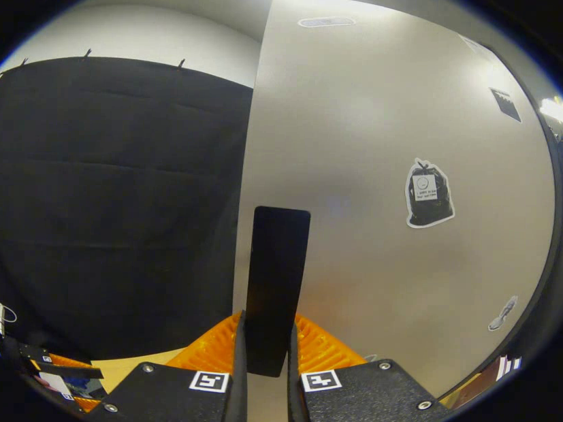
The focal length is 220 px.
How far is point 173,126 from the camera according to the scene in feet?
1.713

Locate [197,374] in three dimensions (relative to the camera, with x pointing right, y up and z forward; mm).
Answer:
(-31, -73, 57)

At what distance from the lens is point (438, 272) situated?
0.392 feet

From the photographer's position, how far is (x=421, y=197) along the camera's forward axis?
129 mm

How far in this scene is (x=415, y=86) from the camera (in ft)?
0.426

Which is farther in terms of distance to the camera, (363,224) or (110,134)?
(110,134)

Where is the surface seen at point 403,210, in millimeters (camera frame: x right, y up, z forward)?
(84, 1, 133)

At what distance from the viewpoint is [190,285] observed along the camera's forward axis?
0.558 m

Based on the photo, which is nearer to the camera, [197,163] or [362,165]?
[362,165]

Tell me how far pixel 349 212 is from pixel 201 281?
551mm

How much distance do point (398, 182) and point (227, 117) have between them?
0.595 meters

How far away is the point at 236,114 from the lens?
589 millimetres

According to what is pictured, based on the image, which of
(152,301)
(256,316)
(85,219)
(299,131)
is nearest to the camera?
(256,316)

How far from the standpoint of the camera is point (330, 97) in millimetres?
155

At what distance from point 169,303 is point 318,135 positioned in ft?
2.137

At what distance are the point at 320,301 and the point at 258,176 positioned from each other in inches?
4.68

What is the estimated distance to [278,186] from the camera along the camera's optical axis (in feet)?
0.532

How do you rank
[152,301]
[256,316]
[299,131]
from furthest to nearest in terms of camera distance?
[152,301], [299,131], [256,316]

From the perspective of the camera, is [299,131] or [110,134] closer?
[299,131]

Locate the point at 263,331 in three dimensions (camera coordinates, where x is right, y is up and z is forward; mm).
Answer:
(-10, -86, 118)

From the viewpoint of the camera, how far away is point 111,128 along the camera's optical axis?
1.269 feet

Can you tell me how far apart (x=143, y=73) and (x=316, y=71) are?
0.512 meters

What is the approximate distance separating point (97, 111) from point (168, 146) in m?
0.252
